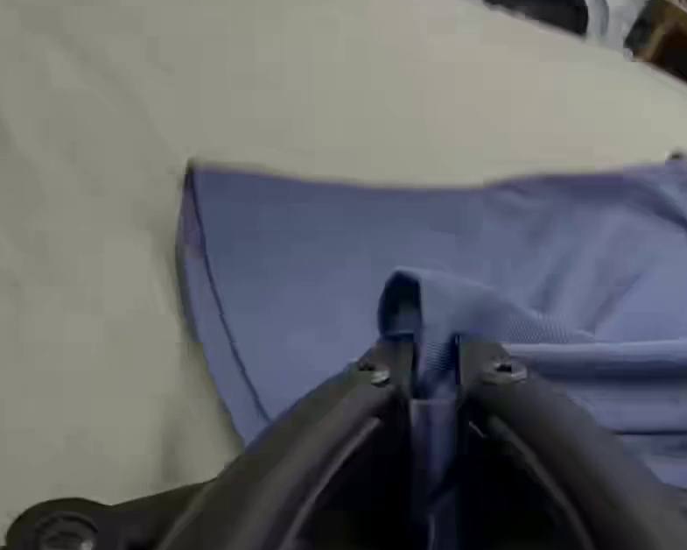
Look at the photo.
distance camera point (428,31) 63.8 centimeters
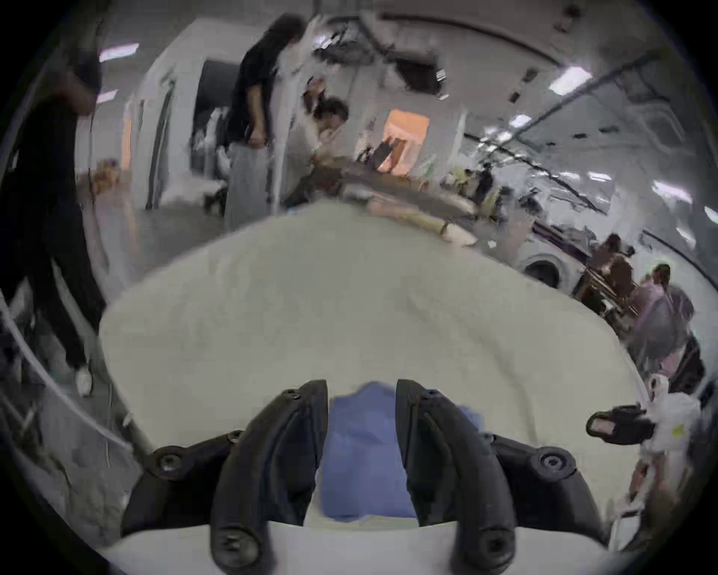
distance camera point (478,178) 433.7 centimeters
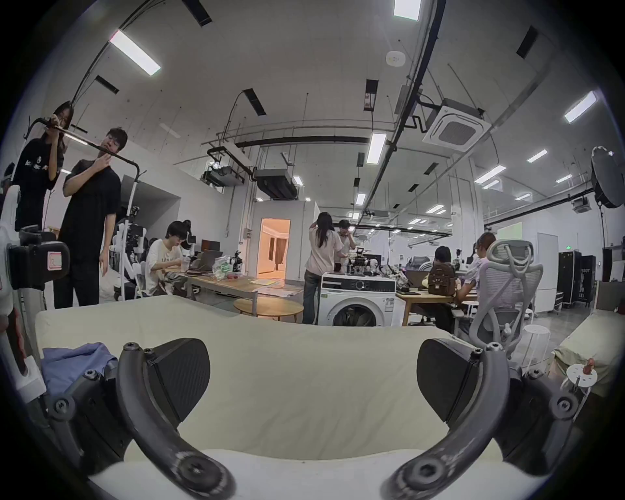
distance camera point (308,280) 249.5 centimeters
